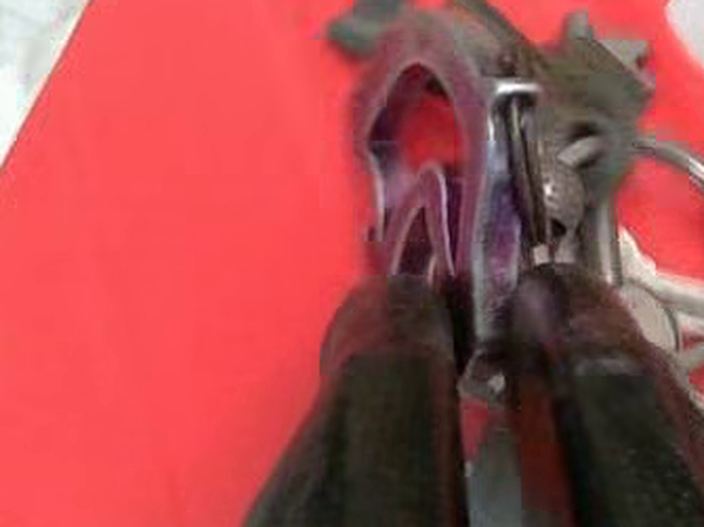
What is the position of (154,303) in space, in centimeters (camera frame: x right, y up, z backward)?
(-3.3, -0.7, -14.8)

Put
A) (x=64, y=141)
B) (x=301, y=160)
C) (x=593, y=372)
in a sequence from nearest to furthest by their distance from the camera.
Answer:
(x=593, y=372)
(x=301, y=160)
(x=64, y=141)

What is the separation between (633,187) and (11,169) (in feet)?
0.391

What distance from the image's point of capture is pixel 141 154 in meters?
0.160

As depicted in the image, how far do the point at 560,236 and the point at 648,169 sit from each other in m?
0.016

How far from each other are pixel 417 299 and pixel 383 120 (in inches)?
1.96

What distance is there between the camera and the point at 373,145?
133 mm

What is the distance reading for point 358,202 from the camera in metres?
0.131

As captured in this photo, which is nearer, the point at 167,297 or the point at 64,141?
the point at 167,297

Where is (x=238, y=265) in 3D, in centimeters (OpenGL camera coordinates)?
(-1.8, 0.0, -14.1)

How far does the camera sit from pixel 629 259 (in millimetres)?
112

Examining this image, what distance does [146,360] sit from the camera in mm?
145

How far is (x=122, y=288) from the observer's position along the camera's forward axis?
152 mm

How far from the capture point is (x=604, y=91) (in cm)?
12.3

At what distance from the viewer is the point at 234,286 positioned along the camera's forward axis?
0.141 metres

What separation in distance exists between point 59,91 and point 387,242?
85 mm

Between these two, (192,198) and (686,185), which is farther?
(192,198)

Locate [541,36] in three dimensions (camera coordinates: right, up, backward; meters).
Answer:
(0.029, 0.035, -0.129)

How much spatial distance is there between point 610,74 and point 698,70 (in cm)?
1.3

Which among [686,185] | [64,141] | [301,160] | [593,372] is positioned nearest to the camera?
[593,372]

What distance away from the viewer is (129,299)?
151mm
